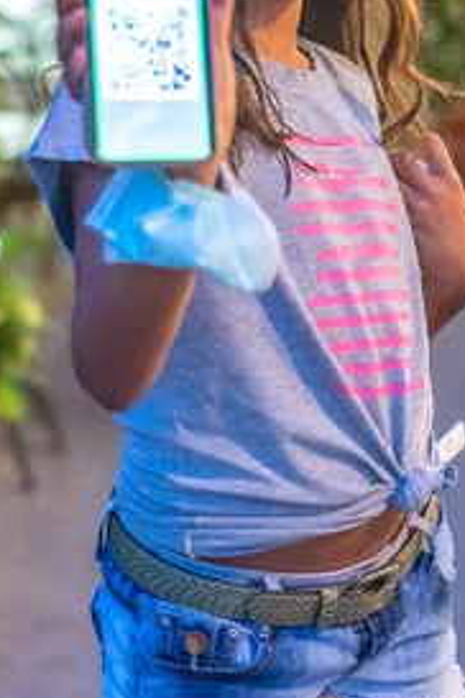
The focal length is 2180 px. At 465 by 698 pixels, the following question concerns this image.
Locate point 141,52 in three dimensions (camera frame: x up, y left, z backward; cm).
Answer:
(25, 8, -183)

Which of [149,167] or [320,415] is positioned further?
[320,415]

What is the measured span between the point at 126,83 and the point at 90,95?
32 millimetres

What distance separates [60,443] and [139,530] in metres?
4.04

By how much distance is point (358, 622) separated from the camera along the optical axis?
2.20 metres

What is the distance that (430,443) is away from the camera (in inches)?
91.8

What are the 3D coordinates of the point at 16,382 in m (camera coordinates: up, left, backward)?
(-0.09, 0.60, -6.02)

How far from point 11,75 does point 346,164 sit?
4789 mm

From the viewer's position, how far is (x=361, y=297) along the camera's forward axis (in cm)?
217

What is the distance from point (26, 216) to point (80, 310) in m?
6.61

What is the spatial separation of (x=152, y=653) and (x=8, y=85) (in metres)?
6.17

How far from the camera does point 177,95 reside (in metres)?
1.82

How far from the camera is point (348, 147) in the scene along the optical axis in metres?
2.22

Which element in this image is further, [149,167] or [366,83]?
[366,83]

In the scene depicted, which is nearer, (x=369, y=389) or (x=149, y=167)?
(x=149, y=167)

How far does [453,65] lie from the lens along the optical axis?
1012 cm

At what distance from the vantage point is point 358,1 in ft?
7.91

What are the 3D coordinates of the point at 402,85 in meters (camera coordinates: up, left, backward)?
(0.29, -0.19, -2.43)

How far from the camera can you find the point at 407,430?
2.23 metres

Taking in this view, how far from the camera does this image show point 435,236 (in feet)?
7.69

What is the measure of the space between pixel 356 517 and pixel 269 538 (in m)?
0.10
